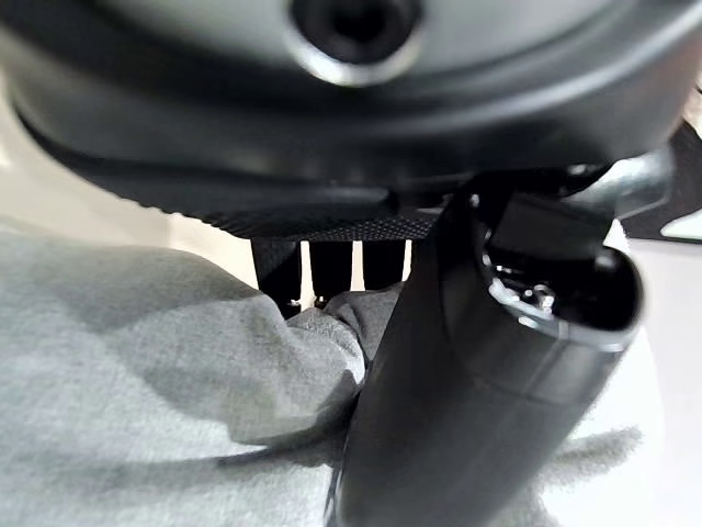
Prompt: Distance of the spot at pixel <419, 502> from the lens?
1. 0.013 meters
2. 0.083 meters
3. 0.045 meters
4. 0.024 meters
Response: 2.

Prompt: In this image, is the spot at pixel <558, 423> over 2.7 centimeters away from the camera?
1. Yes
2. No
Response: 1.

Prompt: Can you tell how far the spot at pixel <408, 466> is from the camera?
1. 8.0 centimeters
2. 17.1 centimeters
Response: 1.

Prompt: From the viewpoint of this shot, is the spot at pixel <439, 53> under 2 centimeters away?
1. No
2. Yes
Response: 1.

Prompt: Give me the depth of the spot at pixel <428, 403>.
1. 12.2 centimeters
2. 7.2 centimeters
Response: 2.

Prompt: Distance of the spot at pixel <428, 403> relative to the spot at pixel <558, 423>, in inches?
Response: 1.0 inches

